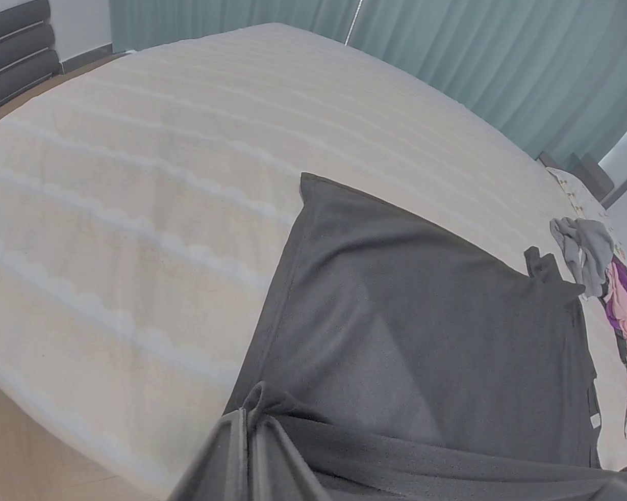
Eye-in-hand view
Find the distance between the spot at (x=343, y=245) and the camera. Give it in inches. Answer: 9.6 inches.
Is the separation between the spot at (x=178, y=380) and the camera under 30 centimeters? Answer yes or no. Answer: Yes.
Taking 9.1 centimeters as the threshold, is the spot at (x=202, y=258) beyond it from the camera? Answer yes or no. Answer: Yes.
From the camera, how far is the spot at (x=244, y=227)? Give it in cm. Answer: 23.0 centimeters.
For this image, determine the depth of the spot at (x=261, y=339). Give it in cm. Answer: 17.6 centimeters.
